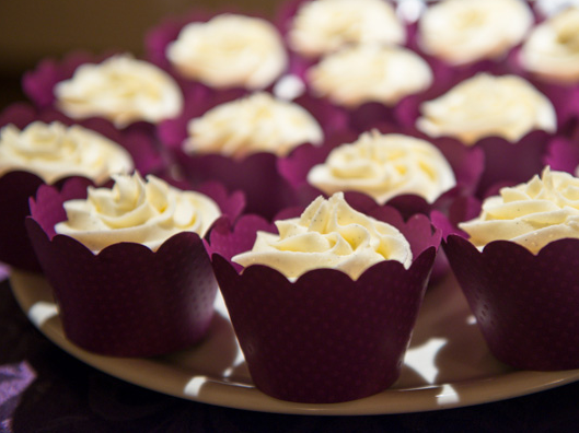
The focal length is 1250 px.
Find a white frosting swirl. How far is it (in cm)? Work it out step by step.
Position in the image: (328, 241)
Endpoints: (232, 258), (405, 238)
Size in pixels = sqrt((405 - 232)^2 + (258 - 238)^2) = 174 px
Actual size ≈ 6.3 cm
Depth = focal length * actual size / size in pixels = 1250 * 6.3 / 174 = 45.3 cm
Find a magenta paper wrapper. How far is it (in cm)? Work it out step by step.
Position in the image: (324, 318)
Endpoints: (232, 318), (416, 316)
Size in pixels = sqrt((416 - 232)^2 + (318 - 316)^2) = 184 px
Actual size ≈ 6.4 cm
Depth = focal length * actual size / size in pixels = 1250 * 6.4 / 184 = 43.5 cm
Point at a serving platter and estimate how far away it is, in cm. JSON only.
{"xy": [426, 363], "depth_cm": 47.2}
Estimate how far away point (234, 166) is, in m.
0.596
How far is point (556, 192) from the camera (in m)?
0.469
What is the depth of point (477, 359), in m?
0.472
